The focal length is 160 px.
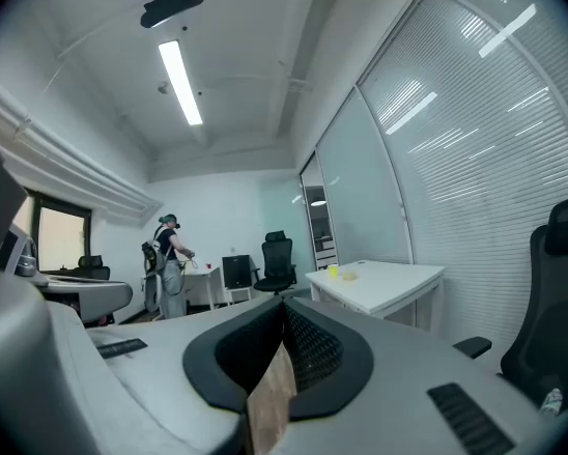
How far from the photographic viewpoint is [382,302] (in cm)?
50.9

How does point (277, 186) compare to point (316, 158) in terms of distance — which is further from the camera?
point (277, 186)

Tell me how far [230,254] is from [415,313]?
8.199 ft

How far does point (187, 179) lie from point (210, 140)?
99.3 centimetres

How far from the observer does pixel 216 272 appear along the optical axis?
2.550 metres

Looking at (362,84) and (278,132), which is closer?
(362,84)

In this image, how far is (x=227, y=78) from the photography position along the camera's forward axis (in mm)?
1667

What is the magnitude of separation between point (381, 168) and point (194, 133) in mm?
3009

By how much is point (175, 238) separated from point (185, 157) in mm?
1946

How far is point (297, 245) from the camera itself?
9.134 feet

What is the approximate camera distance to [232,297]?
8.279 ft

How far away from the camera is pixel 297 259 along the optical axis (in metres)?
2.748

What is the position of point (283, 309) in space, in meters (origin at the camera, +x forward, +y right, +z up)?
(0.099, 0.000, -0.055)

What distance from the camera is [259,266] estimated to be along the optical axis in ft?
8.555

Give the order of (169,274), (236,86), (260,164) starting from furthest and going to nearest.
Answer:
1. (260,164)
2. (236,86)
3. (169,274)

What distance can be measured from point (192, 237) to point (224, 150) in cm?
181.0

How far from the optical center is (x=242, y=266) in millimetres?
2260

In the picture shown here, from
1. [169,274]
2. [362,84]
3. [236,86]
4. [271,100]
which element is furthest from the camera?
[271,100]

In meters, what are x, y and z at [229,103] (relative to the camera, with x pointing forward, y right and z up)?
(2.149, -0.957, 2.135)

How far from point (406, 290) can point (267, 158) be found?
10.098ft

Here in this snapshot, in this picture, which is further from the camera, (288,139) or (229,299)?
(288,139)

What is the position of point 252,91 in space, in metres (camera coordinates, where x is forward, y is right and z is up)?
(2.030, -0.539, 2.242)

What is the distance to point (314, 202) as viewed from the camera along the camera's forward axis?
297.5cm
